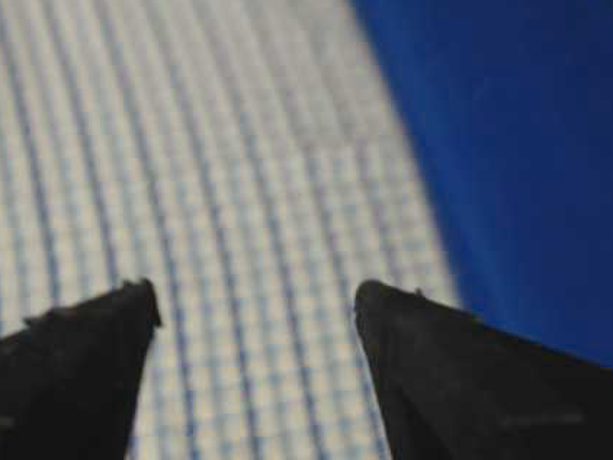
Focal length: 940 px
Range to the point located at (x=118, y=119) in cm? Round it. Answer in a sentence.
I'd say 47 cm.

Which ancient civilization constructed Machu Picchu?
Machu Picchu was constructed by the Inca civilization.

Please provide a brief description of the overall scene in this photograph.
The photograph is a blurry close-up of a pale surface or fabric with a blue checked and striped pattern. A plain, deep blue area occupies the upper right. Two dark gripper fingers extend into view from the lower left and lower right.

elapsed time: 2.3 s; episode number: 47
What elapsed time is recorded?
The recorded elapsed time is 2.3 s.

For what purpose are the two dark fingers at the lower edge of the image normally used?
Grasping and holding objects.

